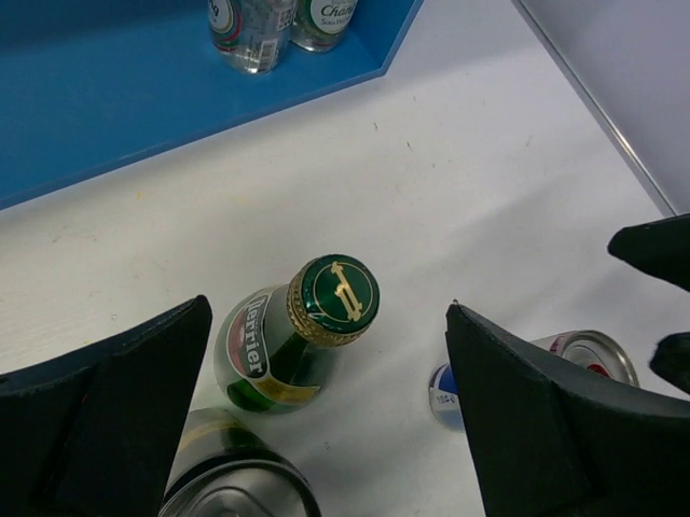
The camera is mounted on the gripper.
> the green cap located at [334, 291], width
I need it in mm.
28 millimetres
> What's the distance from my viewpoint to the silver can located at [229, 474] (mm)?
133 millimetres
